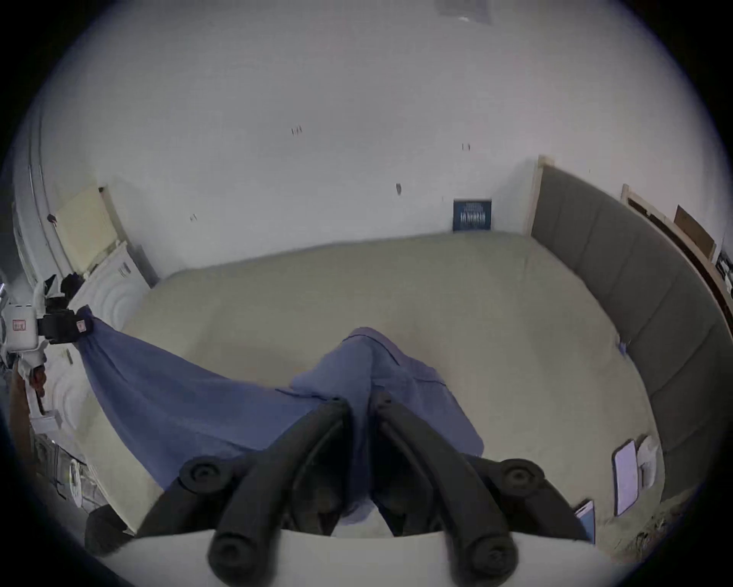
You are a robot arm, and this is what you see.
The camera is separated from the point at 364,148 by 66.7 cm.
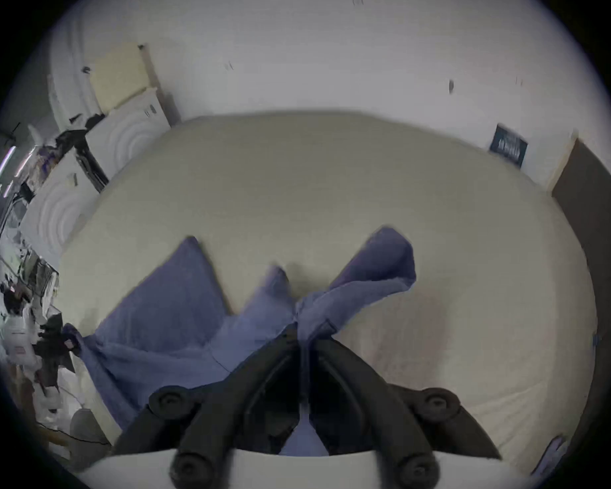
The camera is separated from the point at 404,346 by 16.5 cm.
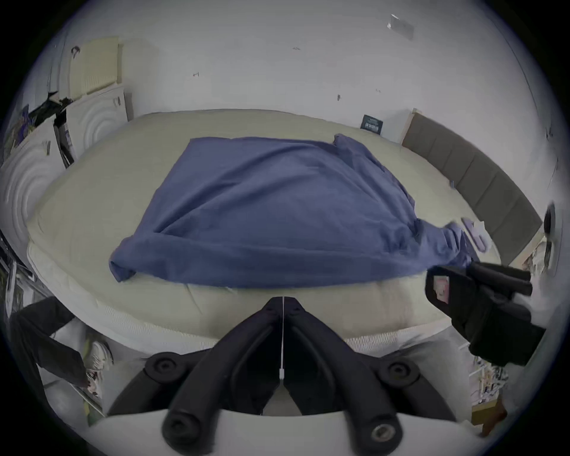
The camera is separated from the point at 382,175 by 40.1 cm.
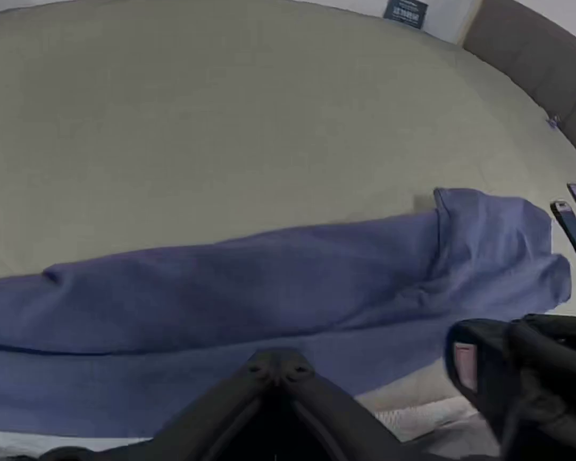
The camera is separated from the point at 414,106 by 46.2 cm.
